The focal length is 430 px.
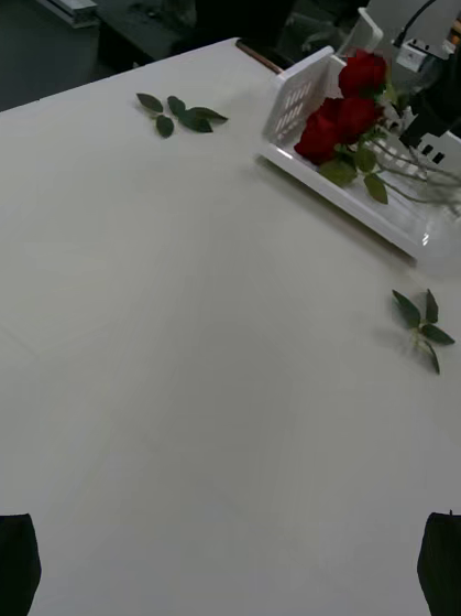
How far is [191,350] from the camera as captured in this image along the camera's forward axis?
0.434m

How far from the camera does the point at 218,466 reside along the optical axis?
14.71 inches

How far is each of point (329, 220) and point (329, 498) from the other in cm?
41.5

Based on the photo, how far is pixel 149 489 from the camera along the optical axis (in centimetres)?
34.1

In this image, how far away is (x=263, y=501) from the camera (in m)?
0.369

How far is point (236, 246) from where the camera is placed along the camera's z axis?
55.1cm

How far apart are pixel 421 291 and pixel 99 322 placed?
0.474 meters

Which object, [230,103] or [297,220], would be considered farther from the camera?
[230,103]

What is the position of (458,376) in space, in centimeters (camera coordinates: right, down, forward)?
(29.9, 9.0, 56.1)

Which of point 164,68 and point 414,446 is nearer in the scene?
point 414,446

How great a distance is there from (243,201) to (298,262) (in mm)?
121

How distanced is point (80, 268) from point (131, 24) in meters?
2.174

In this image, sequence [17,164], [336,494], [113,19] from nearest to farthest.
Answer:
[336,494]
[17,164]
[113,19]

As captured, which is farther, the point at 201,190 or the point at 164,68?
the point at 164,68

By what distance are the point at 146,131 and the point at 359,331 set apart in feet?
1.346

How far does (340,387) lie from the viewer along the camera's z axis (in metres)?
0.476

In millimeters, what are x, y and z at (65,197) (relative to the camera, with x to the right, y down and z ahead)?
(-188, -126, 492)

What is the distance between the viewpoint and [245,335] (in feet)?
1.544

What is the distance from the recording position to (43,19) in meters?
2.188

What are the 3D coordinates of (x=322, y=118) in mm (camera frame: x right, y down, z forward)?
(146, -300, 684)

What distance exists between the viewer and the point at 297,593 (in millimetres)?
335

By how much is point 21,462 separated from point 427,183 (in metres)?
0.779

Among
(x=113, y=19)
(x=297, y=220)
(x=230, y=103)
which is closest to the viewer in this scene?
(x=297, y=220)
